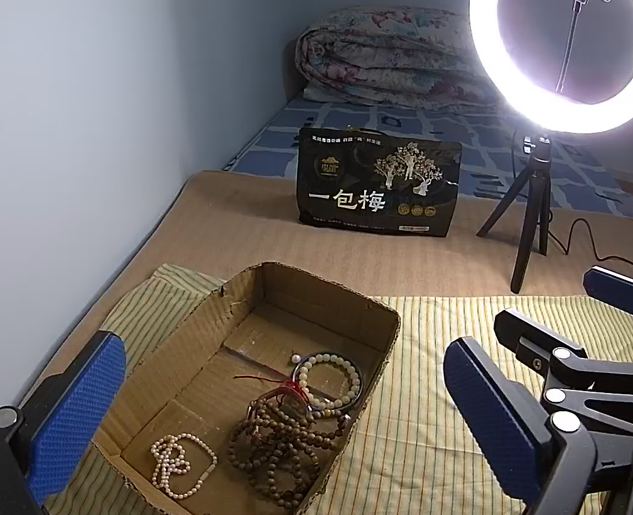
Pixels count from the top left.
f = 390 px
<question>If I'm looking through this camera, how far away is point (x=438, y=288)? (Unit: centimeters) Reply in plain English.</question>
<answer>Relative to the camera, point (x=438, y=288) sits at a depth of 47.8 centimetres.</answer>
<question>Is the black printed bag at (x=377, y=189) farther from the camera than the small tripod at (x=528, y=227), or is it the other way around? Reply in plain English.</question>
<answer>Of the black printed bag at (x=377, y=189) and the small tripod at (x=528, y=227), the more remote from the camera is the black printed bag.</answer>
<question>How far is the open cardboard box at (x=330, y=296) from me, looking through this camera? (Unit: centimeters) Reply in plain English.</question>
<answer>The camera sees the open cardboard box at (x=330, y=296) at a depth of 39.2 centimetres.</answer>
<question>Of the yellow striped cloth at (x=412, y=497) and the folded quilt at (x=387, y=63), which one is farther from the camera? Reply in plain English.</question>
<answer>Of the folded quilt at (x=387, y=63) and the yellow striped cloth at (x=412, y=497), the one sitting further away is the folded quilt.</answer>
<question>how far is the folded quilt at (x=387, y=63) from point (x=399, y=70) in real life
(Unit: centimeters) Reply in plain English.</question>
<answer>Between point (x=399, y=70) and the folded quilt at (x=387, y=63), the distance is 4.4 centimetres.</answer>
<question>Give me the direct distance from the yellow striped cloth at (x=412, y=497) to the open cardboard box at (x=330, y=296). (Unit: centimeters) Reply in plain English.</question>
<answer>The yellow striped cloth at (x=412, y=497) and the open cardboard box at (x=330, y=296) sit about 21.3 centimetres from each other.</answer>
